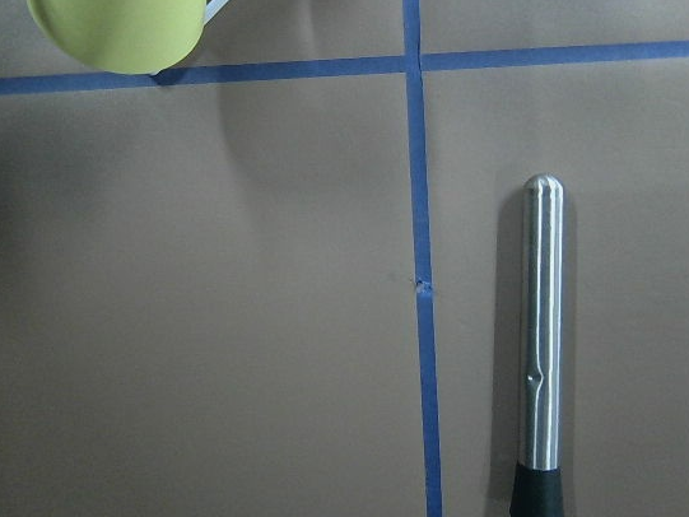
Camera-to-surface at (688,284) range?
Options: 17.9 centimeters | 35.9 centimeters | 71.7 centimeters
35.9 centimeters
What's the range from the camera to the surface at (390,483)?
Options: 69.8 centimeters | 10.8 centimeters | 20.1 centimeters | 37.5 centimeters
37.5 centimeters
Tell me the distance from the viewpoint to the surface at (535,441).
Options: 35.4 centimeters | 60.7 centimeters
35.4 centimeters
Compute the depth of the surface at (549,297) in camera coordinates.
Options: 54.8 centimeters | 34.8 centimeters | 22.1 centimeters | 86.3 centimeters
34.8 centimeters
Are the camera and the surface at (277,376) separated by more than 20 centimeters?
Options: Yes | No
Yes
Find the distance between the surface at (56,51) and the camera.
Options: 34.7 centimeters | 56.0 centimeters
34.7 centimeters
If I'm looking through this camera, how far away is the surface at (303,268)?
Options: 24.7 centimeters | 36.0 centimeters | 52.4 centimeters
36.0 centimeters
